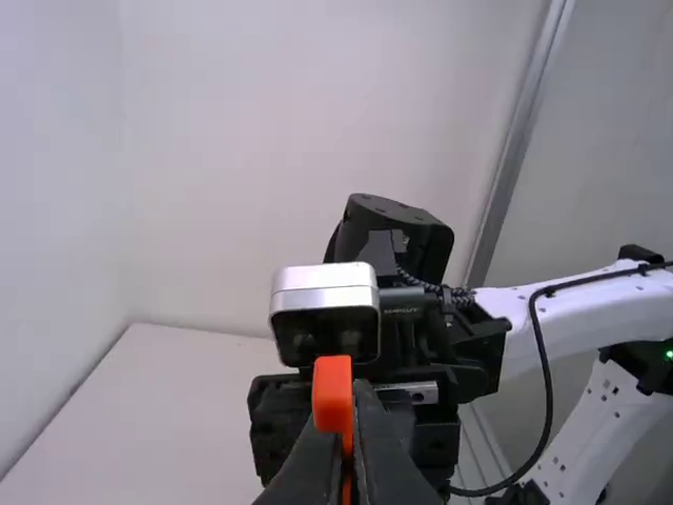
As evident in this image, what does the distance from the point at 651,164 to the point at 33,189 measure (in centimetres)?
115.0

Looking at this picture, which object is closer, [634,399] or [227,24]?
[634,399]

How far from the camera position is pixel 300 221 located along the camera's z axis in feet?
2.99

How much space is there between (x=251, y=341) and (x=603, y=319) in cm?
80.9

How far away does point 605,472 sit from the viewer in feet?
1.41

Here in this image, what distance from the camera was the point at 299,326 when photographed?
16.1 centimetres

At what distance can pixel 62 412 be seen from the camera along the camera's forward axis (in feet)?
2.32

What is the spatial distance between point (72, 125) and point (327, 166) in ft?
1.50

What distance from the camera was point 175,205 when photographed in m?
0.89

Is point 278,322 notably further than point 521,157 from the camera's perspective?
No

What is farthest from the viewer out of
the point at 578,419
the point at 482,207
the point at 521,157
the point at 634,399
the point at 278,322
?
the point at 482,207

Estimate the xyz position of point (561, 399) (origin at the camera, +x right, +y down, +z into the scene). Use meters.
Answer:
(0.566, 0.375, 1.070)

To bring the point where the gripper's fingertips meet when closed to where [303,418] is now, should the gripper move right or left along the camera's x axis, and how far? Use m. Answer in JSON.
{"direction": "left", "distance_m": 0.019}

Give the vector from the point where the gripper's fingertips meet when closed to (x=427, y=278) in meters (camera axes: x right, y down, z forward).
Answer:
(0.054, -0.020, 0.177)

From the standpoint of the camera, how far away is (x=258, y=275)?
95.7 cm

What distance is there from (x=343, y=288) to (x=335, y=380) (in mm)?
85

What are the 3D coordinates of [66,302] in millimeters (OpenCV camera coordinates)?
(-492, 81, 718)

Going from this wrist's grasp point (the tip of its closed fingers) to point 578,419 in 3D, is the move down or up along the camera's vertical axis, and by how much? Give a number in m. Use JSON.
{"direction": "down", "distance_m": 0.139}

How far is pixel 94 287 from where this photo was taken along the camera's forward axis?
0.81 metres

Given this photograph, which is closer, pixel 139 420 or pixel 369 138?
pixel 139 420

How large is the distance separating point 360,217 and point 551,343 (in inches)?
7.69

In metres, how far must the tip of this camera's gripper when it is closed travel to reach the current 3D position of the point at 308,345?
0.08

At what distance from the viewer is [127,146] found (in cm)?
83.7

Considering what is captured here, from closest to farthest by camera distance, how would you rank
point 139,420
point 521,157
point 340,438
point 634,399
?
1. point 340,438
2. point 634,399
3. point 139,420
4. point 521,157

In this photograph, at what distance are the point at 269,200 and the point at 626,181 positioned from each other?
775 mm

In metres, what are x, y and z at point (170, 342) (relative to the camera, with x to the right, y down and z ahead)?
(-0.402, 0.198, 0.940)

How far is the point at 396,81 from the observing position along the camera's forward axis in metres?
0.81
